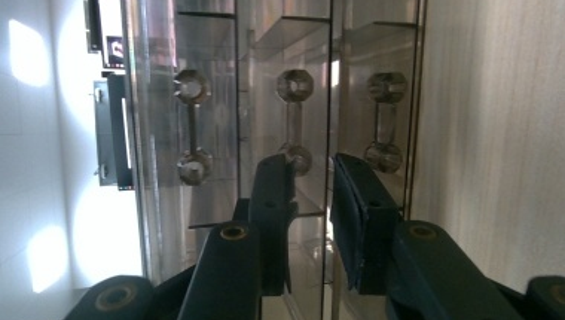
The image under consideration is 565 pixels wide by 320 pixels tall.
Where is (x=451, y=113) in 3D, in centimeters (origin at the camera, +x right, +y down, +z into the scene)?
(5.9, -1.6, 11.3)

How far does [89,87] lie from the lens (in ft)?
10.788

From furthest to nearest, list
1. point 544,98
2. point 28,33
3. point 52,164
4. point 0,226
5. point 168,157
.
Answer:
point 52,164 > point 28,33 > point 0,226 > point 168,157 > point 544,98

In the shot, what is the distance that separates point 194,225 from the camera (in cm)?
10.1

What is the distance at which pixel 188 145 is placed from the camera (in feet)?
0.346

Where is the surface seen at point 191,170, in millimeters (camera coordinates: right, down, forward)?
(-30, 3, 107)

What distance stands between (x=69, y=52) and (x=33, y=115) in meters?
0.726

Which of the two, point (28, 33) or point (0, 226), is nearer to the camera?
point (0, 226)

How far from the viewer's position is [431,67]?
0.120 meters

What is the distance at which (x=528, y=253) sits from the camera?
0.090 meters

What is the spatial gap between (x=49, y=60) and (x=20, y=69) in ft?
1.316

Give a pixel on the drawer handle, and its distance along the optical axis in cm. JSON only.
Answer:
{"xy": [293, 119], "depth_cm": 10.1}

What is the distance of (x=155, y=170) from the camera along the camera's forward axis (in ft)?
0.344

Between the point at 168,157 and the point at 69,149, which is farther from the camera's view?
the point at 69,149

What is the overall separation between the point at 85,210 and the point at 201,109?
154.71 inches

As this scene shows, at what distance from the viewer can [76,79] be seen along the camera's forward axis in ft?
10.675

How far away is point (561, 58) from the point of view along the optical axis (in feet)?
0.262

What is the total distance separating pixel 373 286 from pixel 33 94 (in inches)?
149.43
